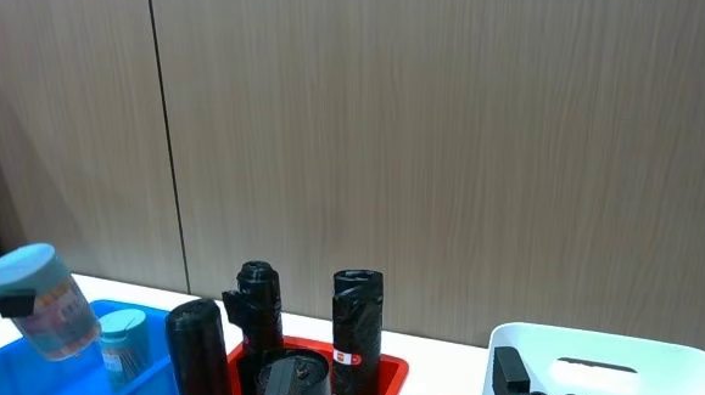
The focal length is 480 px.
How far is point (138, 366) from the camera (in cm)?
50.9
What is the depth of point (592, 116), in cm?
49.8
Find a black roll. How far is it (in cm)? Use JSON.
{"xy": [358, 289], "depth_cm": 41.7}
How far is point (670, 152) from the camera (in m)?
0.485
